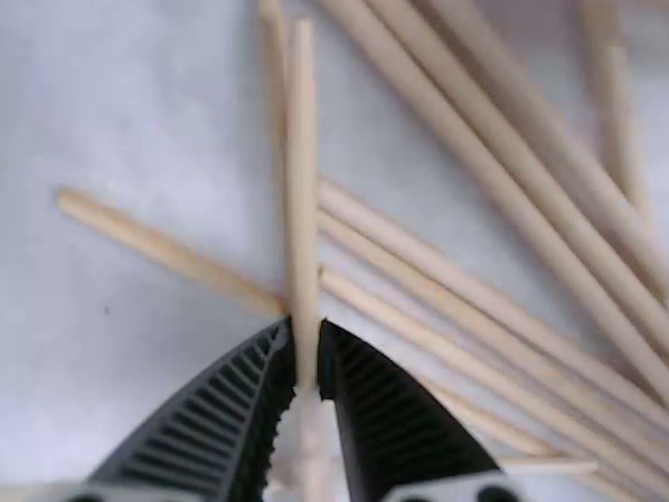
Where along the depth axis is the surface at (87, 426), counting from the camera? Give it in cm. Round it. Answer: about 14 cm
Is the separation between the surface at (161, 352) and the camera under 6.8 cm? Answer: no
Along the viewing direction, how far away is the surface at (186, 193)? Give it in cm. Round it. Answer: about 11 cm
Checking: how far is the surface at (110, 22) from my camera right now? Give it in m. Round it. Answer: about 0.09 m
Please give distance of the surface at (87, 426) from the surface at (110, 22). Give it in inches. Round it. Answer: about 4 in
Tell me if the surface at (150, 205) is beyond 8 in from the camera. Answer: no
